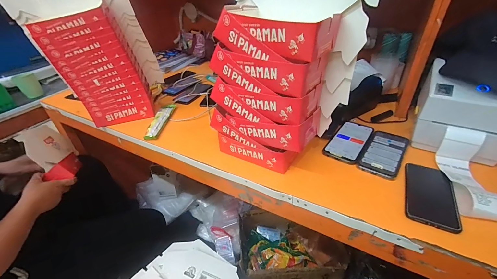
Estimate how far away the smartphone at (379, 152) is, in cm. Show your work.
Edges: (390, 133), (375, 174)
Actual span across the view: about 10.3 cm
Span in pixels = sqrt((390 - 375)^2 + (174 - 133)^2) = 44 px
Focal length: about 230 px
Distance = focal length * actual span / span in pixels = 230 * 10.3 / 44 = 53.8 cm
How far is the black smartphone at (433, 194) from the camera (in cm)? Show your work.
Edges: (406, 164), (459, 233)
Actual span across the view: about 16.3 cm
Span in pixels = sqrt((459 - 406)^2 + (233 - 164)^2) = 87 px
Distance = focal length * actual span / span in pixels = 230 * 16.3 / 87 = 43.1 cm
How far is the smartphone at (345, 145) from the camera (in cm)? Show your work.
Edges: (358, 124), (337, 159)
Actual span across the view: about 10.5 cm
Span in pixels = sqrt((358 - 337)^2 + (159 - 124)^2) = 41 px
Distance = focal length * actual span / span in pixels = 230 * 10.5 / 41 = 58.9 cm
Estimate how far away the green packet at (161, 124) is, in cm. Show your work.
Edges: (169, 104), (148, 140)
Actual span across the view: about 13.2 cm
Span in pixels = sqrt((169 - 148)^2 + (140 - 104)^2) = 42 px
Distance = focal length * actual span / span in pixels = 230 * 13.2 / 42 = 72.3 cm
